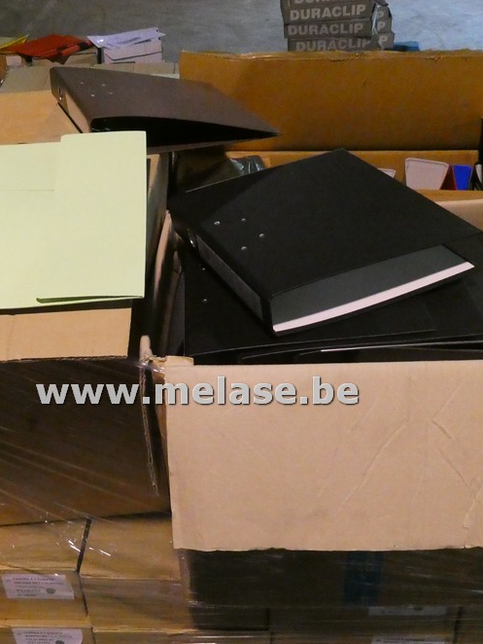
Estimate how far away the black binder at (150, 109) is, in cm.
115.5
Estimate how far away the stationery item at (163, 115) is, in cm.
115.5
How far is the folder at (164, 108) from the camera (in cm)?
115.5
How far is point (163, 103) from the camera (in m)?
1.127
